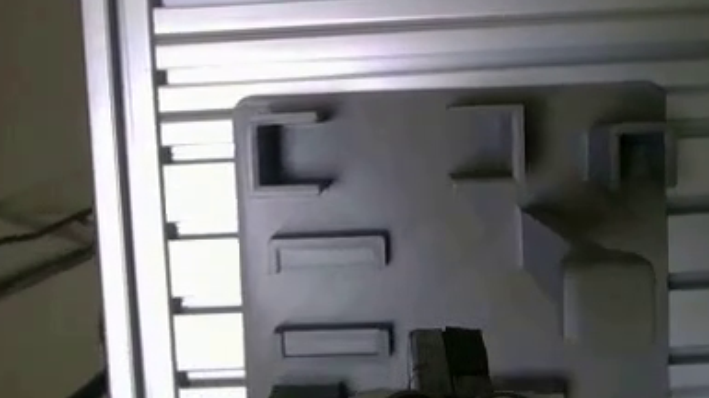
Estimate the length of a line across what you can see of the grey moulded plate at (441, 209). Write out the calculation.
Real size ≈ 21.6 cm
Edge pixels: (242, 263), (667, 252)
Size in pixels = √((667 − 242)² + (263 − 252)²) = 425 px
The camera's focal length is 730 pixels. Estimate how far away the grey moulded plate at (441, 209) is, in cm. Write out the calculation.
Distance from the camera = focal length × real size ÷ size in pixels = 730 × 21.6 ÷ 425 = 37.1 cm
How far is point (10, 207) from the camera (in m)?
1.188
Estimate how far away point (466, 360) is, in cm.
15.1
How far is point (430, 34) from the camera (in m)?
0.369
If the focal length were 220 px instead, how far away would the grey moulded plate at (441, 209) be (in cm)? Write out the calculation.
Distance from the camera = focal length × real size ÷ size in pixels = 220 × 21.6 ÷ 425 = 11.2 cm
